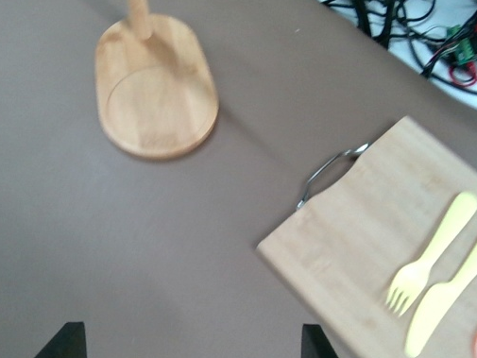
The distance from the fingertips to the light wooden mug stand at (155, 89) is 34.5 centimeters.
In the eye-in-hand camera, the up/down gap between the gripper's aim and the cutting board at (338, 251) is 0.1 centimeters up.
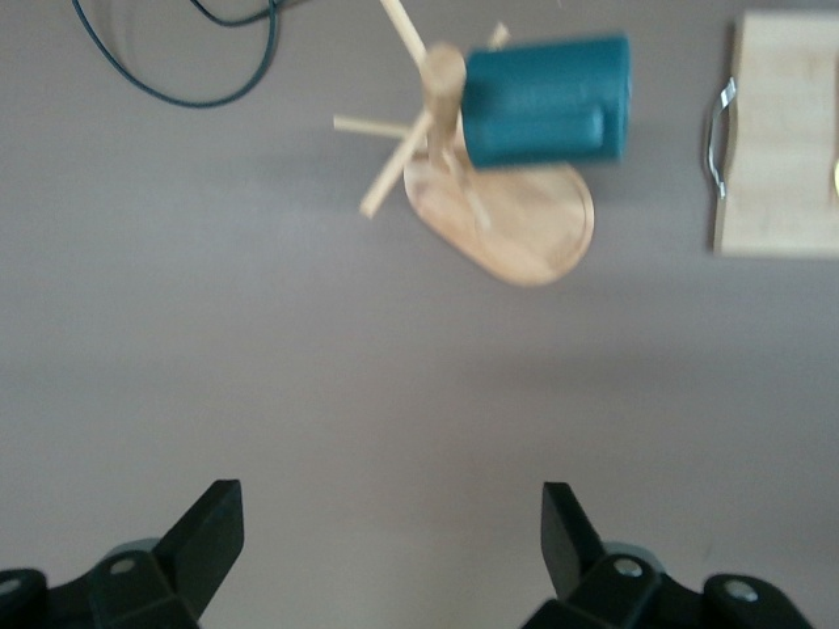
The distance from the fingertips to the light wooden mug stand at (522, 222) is 44.0 centimeters.
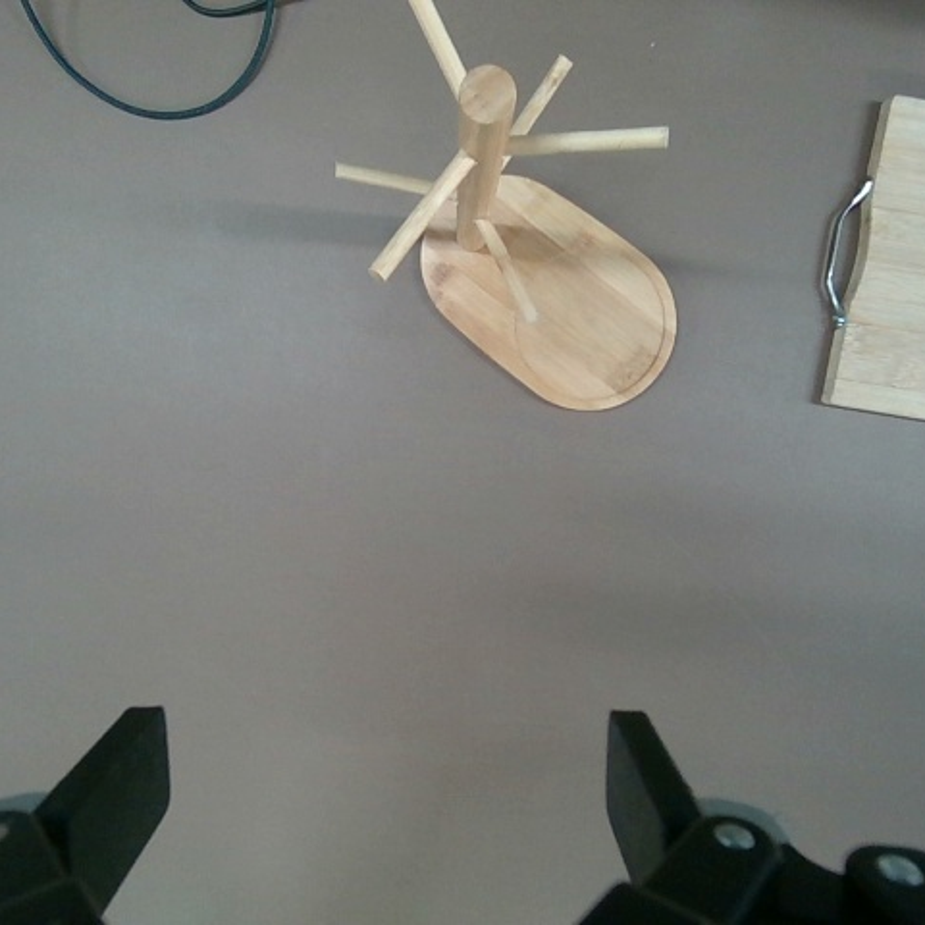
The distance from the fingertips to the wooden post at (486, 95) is 26.7 centimeters.
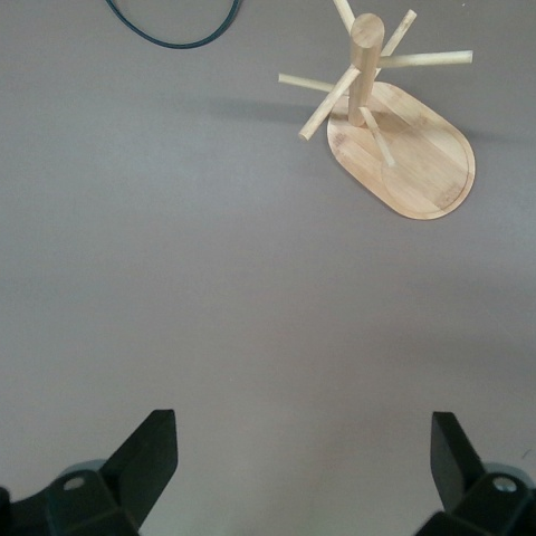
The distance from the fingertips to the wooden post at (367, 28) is 28.4 centimeters.
